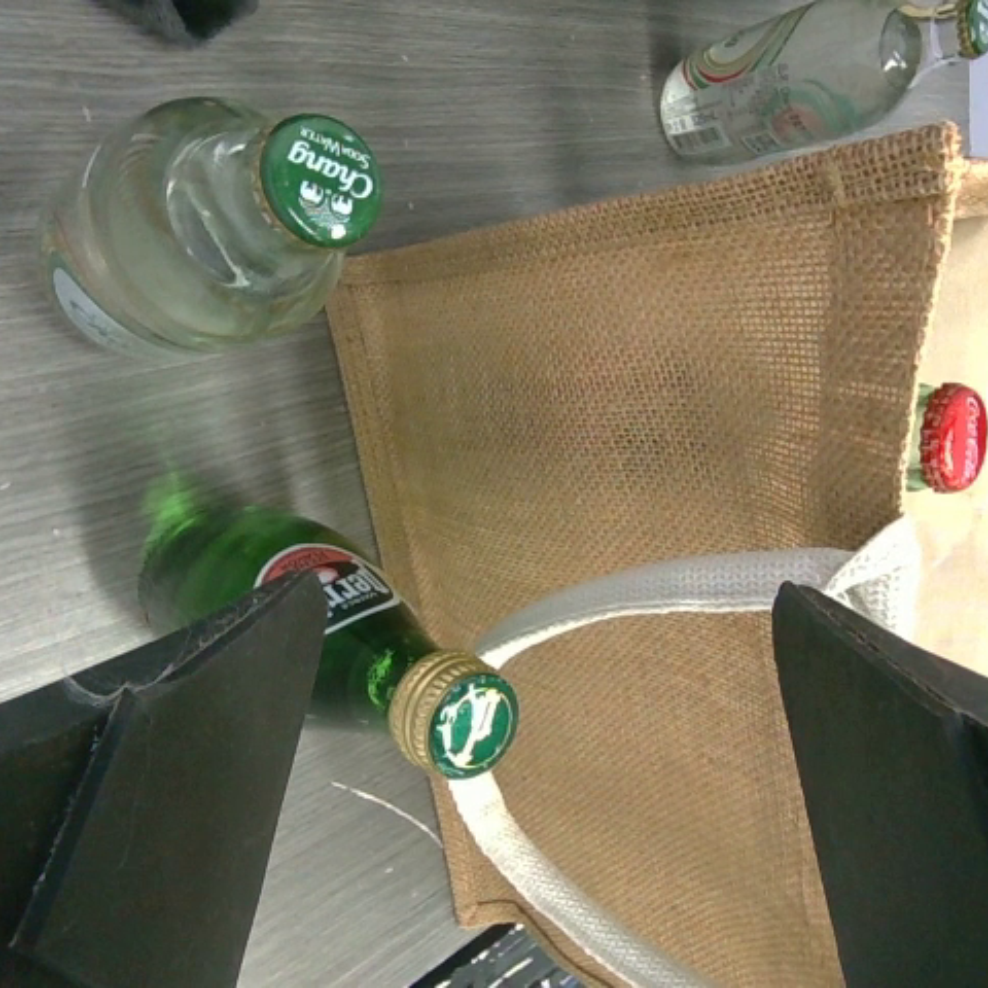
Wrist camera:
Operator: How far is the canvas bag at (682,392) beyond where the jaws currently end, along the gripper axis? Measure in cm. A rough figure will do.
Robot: 9 centimetres
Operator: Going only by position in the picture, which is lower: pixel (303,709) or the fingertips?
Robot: Pixel (303,709)
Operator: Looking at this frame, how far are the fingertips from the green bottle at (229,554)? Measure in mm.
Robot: 141 millimetres
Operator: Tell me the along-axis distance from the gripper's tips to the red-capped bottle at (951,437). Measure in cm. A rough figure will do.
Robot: 5 centimetres
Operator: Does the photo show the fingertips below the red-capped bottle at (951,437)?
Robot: Yep
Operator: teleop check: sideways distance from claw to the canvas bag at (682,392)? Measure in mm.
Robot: Right 37 millimetres
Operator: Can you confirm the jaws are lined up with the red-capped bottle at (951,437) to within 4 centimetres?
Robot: Nope
